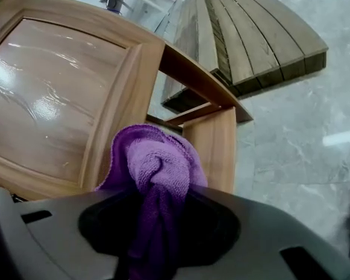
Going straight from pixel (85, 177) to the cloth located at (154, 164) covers eight centimetres.
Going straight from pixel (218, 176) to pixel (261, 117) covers twenty-six centimetres.
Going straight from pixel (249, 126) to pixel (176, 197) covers forty-two centimetres.
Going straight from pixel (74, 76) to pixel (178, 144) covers thirteen centimetres.
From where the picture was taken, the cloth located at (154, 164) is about eight centimetres away.
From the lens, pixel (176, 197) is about eight centimetres away.
